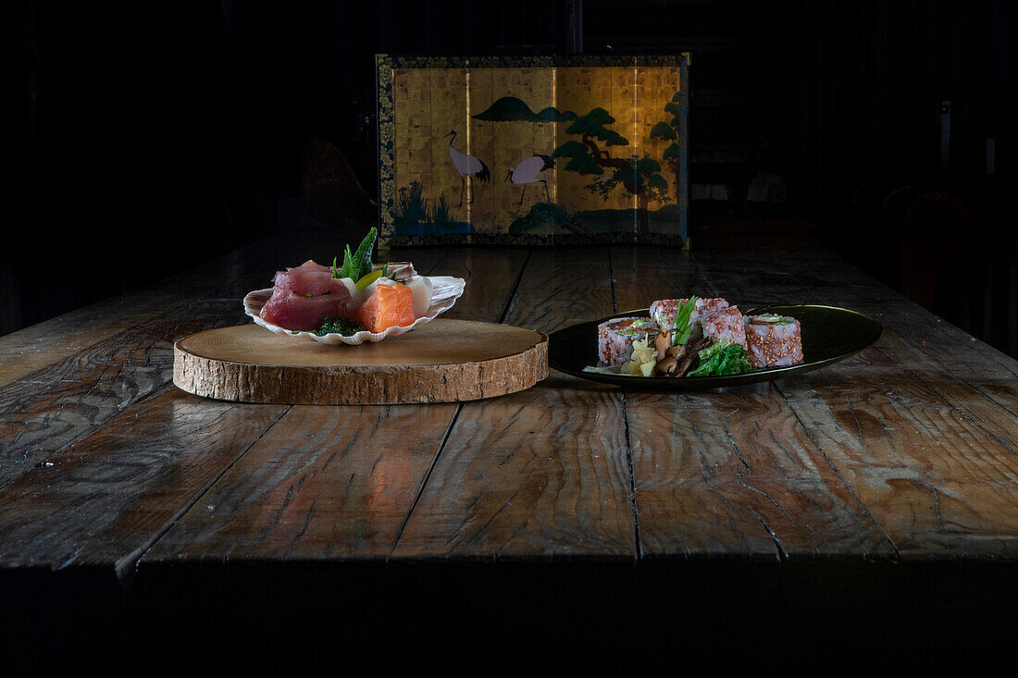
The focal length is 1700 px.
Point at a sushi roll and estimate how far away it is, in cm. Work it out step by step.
Position in the image: (673, 305)
Opposite edges: (651, 314), (726, 303)
Apparent size = √((726 − 651)² + (314 − 303)²) = 76 px
Physical size ≈ 5.3 cm
Depth = focal length × physical size ÷ apparent size = 1700 × 5.3 ÷ 76 = 118.6 cm
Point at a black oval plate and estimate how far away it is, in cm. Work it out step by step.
Position in the image: (816, 347)
Opposite edges: (548, 363), (881, 332)
Apparent size = √((881 − 548)² + (363 − 332)²) = 334 px
Physical size ≈ 23.9 cm
Depth = focal length × physical size ÷ apparent size = 1700 × 23.9 ÷ 334 = 121.6 cm
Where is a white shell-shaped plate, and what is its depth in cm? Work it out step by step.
Position in the image: (438, 306)
Opposite edges: (254, 321), (454, 302)
Apparent size = √((454 − 254)² + (321 − 302)²) = 201 px
Physical size ≈ 14.8 cm
Depth = focal length × physical size ÷ apparent size = 1700 × 14.8 ÷ 201 = 125.2 cm
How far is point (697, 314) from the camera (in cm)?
115.7
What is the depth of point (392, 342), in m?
1.166
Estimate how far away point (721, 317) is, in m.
1.129
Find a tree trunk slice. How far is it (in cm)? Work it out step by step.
Position in the image: (363, 364)
Opposite edges: (173, 371), (546, 362)
Apparent size = √((546 − 173)² + (371 − 362)²) = 373 px
Physical size ≈ 24.5 cm
Depth = focal length × physical size ÷ apparent size = 1700 × 24.5 ÷ 373 = 111.7 cm
